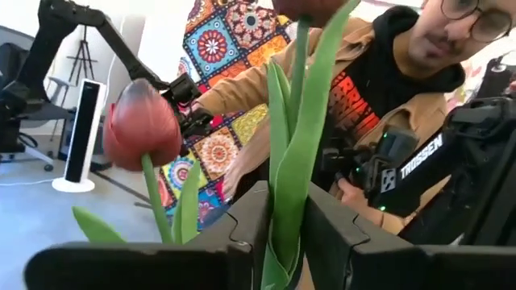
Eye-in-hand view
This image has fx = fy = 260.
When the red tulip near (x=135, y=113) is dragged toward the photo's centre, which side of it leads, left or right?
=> Right.
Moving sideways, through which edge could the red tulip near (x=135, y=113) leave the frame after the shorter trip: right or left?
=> Left.
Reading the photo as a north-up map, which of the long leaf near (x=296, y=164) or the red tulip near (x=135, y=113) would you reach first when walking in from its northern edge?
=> The red tulip.
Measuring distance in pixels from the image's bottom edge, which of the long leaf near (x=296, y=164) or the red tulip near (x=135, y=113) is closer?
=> The long leaf.
